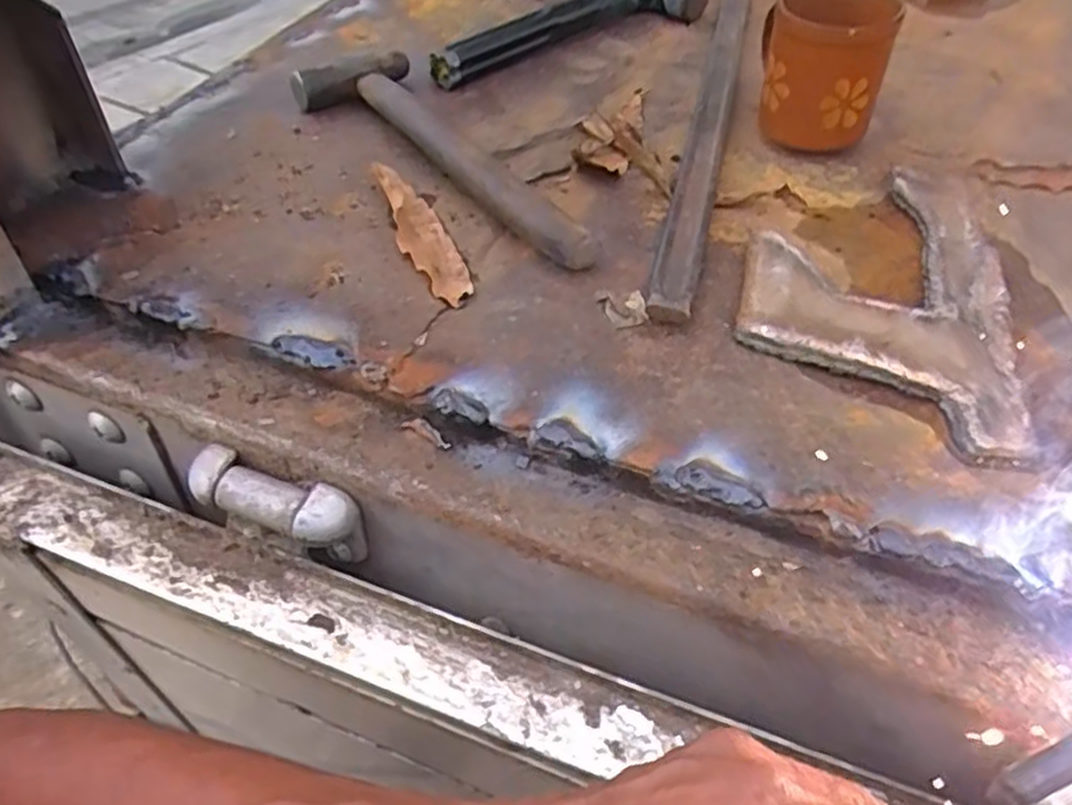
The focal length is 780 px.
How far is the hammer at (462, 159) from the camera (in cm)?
49.0
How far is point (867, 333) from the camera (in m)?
0.418
